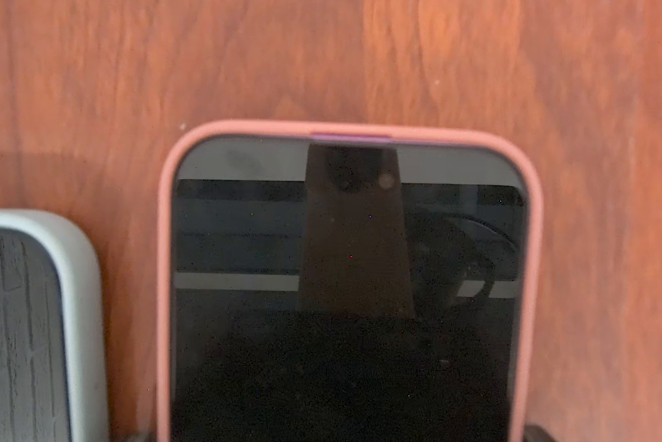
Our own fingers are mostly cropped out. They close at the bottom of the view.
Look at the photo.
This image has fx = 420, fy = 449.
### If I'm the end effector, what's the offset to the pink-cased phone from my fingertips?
0.7 cm left, 6.2 cm up and 1.6 cm forward

